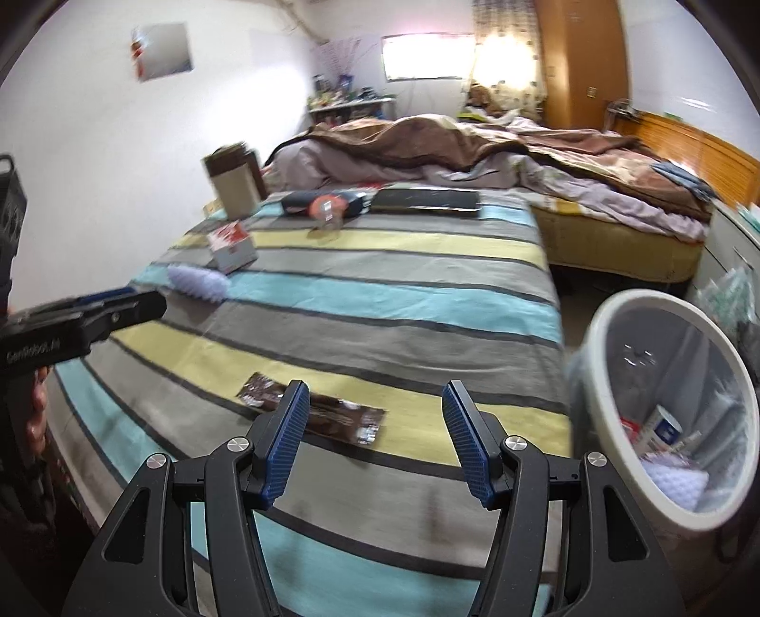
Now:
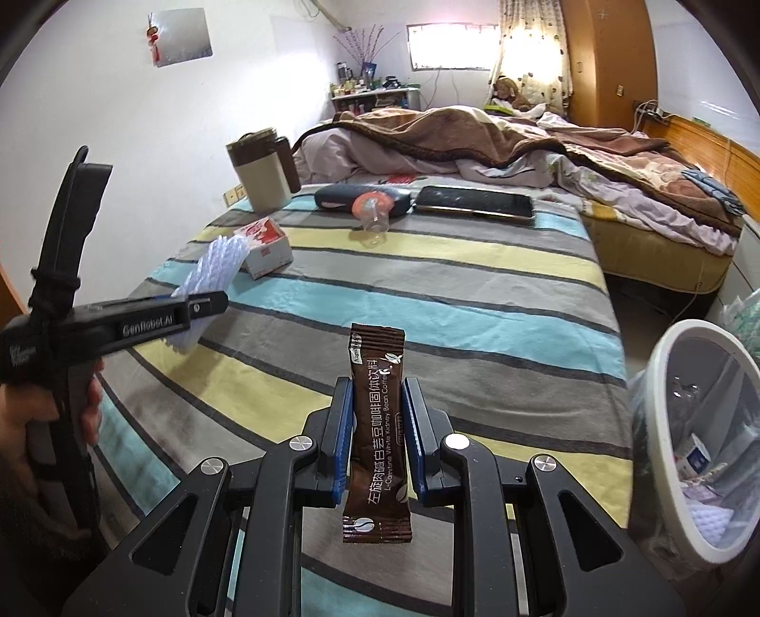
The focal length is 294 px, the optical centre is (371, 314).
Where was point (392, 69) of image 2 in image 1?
[369, 80]
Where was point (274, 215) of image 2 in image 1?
[245, 221]
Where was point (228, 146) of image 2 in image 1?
[203, 159]
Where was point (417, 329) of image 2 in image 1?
[355, 305]
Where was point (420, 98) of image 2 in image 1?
[395, 108]
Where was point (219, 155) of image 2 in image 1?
[198, 169]
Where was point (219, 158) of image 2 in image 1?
[199, 171]
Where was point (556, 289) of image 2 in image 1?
[489, 267]
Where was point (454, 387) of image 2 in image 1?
[382, 348]
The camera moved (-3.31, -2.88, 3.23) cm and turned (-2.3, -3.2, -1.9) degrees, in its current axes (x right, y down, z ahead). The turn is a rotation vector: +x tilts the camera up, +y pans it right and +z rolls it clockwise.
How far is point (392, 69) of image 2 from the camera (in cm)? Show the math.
Match in image 1: (369, 80)
Lens distortion: too large to triangulate
Depth by eye ≈ 205.9 cm
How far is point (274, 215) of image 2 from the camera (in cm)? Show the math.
Match in image 1: (245, 221)
Lens distortion: too large to triangulate
Depth by eye ≈ 42.6 cm
